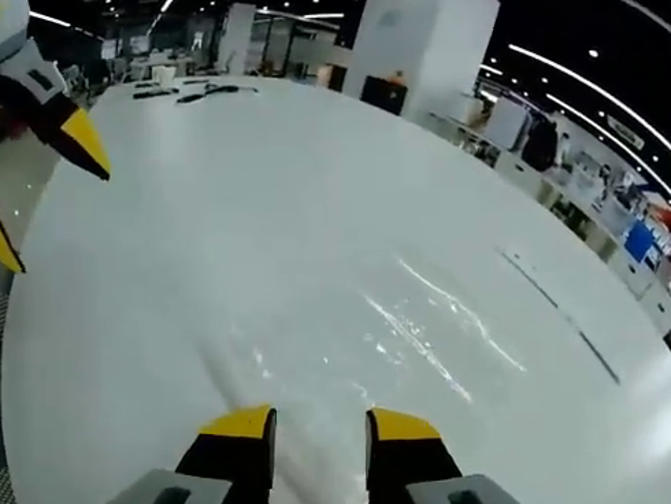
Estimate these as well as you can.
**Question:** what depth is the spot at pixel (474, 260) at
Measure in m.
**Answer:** 0.351 m

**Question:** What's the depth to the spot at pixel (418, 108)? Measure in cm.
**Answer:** 227.4 cm

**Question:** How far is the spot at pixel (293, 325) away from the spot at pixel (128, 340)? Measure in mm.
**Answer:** 119 mm

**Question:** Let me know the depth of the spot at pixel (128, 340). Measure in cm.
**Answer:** 14.9 cm

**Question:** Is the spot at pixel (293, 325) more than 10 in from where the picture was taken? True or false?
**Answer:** false

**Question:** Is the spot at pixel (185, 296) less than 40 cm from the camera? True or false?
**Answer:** true

